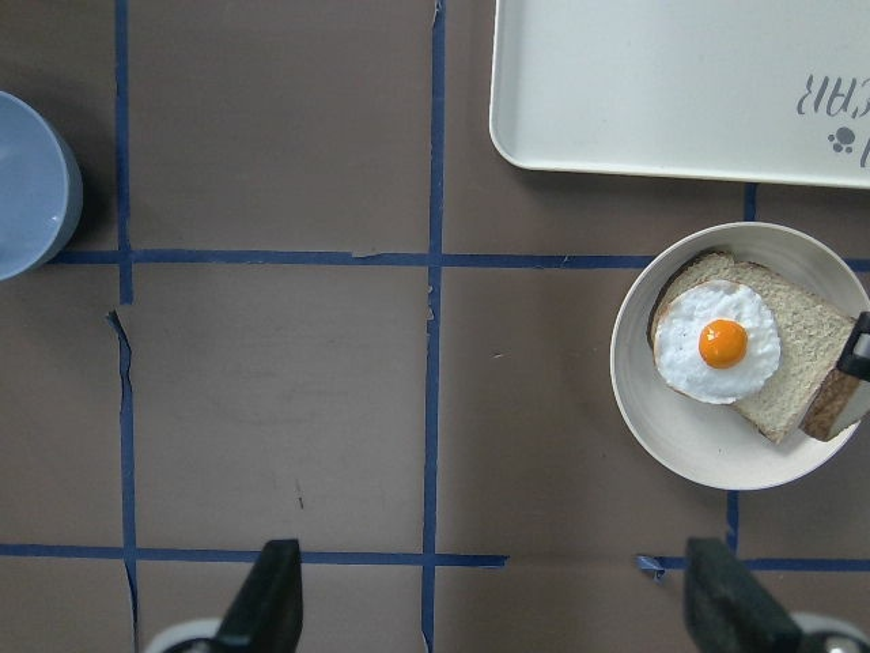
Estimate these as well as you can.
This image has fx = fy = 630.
1. If you were moving the fried egg at (717, 336) instead, would you move it left or right, as the camera sees it, to put it dead centre?
Left.
2. Suppose two grippers wait at opposite side edges of the image. Which one, right or left, has the shorter reach to the fried egg at (717, 336)?
Right.
